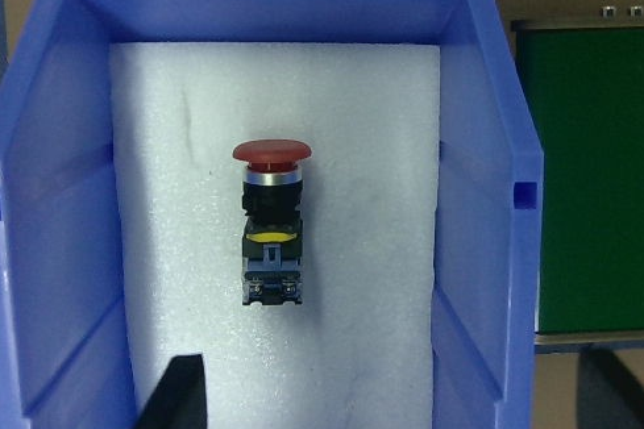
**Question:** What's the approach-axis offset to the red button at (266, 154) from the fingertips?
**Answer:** 0.125 m

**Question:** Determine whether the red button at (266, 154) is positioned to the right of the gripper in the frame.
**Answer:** Nope

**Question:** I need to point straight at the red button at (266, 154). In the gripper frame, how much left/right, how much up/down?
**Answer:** 0.047 m left and 0.041 m up

